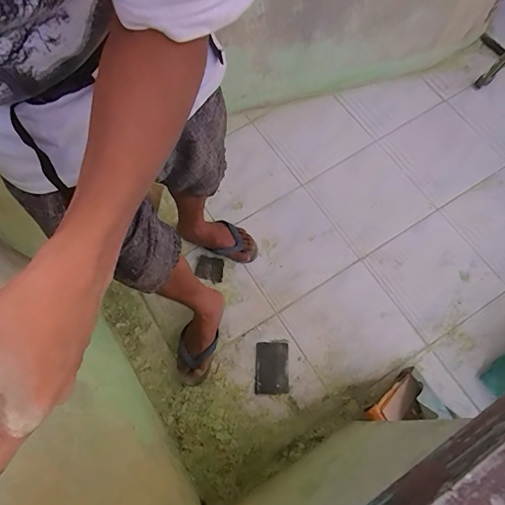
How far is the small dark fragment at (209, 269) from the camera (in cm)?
124.0
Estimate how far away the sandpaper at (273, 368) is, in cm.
113.4
